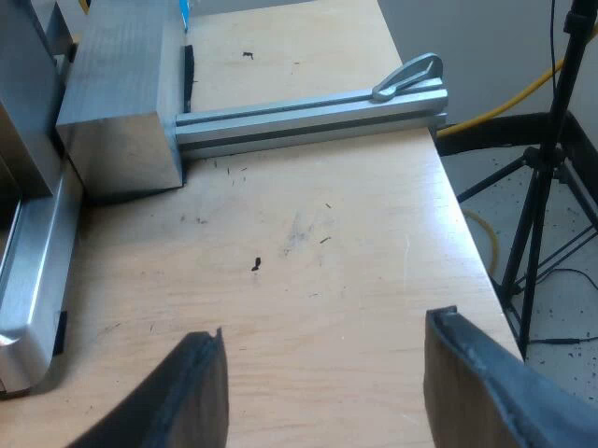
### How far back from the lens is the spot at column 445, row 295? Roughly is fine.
40 cm

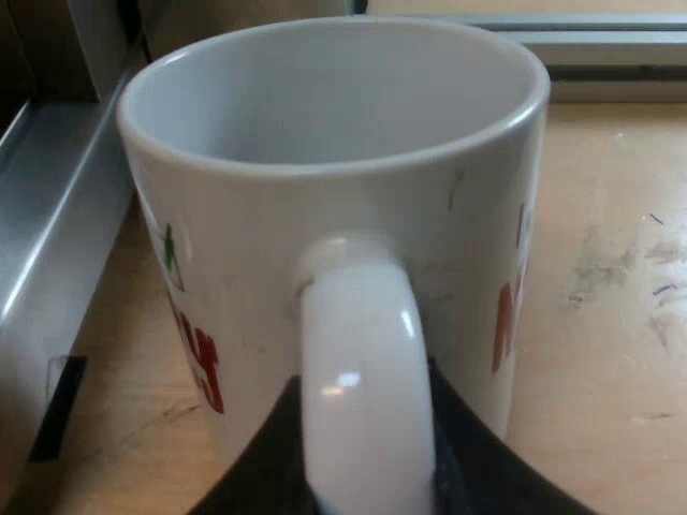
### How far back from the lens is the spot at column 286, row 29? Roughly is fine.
16 cm

